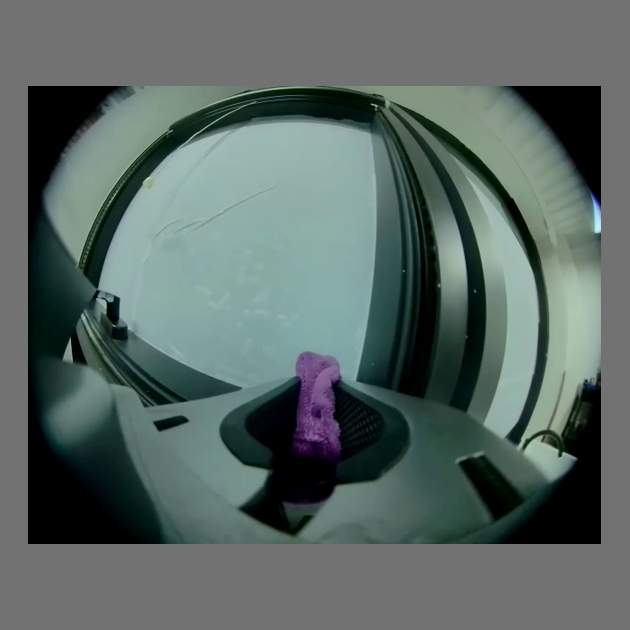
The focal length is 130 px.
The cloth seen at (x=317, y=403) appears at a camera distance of 8.7 cm.
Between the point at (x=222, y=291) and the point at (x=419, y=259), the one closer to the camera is the point at (x=419, y=259).
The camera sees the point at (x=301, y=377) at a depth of 10.2 cm.
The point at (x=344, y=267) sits 14.8 cm from the camera.
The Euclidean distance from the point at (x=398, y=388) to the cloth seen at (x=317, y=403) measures 6.1 cm.
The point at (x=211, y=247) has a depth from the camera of 14.2 cm.
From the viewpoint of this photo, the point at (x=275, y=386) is 8.4 cm away.
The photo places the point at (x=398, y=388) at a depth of 8.2 cm.
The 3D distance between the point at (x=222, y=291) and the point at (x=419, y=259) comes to 20.0 cm.
